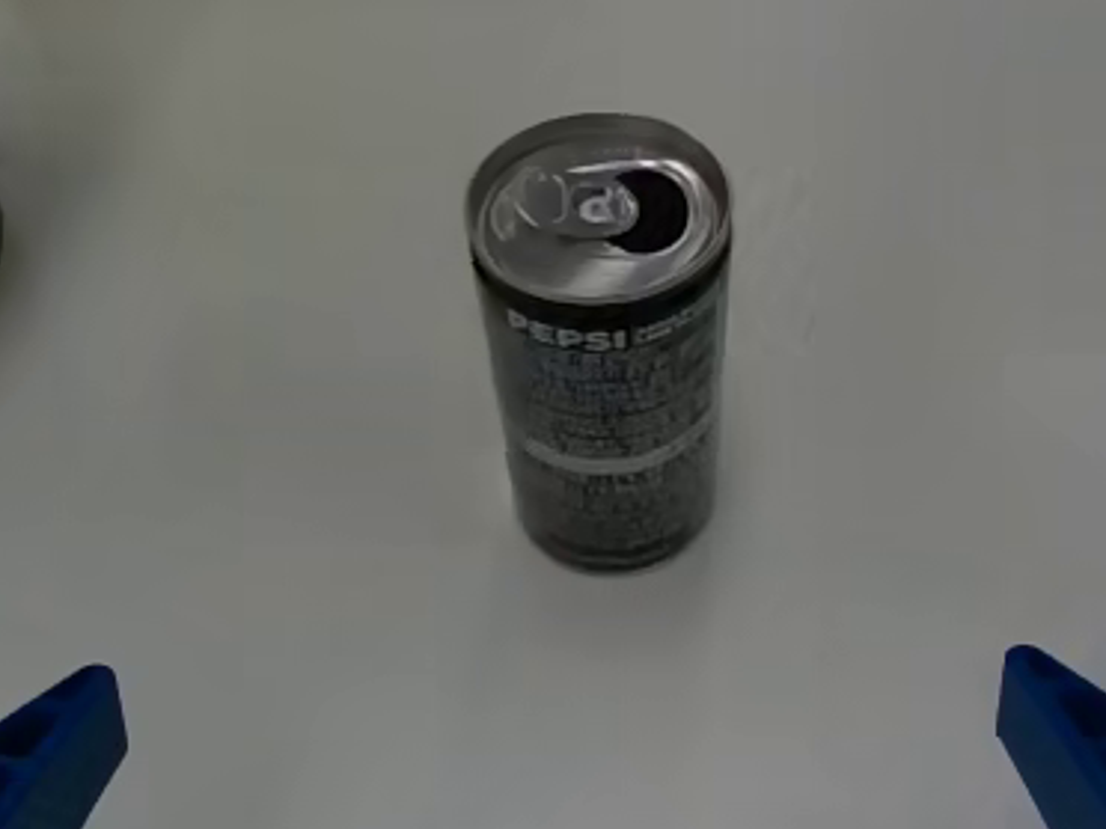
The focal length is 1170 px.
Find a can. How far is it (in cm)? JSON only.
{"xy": [605, 280], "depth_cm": 21.6}
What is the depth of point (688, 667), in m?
0.274
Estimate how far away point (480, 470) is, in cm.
31.3
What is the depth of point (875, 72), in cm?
40.7
